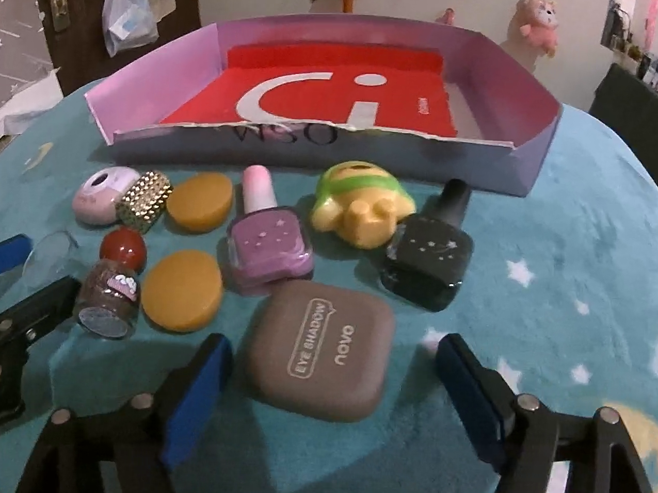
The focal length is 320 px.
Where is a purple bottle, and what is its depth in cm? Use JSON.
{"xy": [270, 252], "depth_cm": 12.7}
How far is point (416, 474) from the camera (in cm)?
8.8
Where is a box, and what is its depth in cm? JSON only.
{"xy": [528, 165], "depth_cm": 15.5}
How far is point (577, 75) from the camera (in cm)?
88.9
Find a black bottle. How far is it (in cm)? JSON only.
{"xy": [428, 258], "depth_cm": 12.3}
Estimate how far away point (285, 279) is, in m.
0.132
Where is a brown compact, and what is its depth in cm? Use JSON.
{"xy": [322, 356], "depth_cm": 10.0}
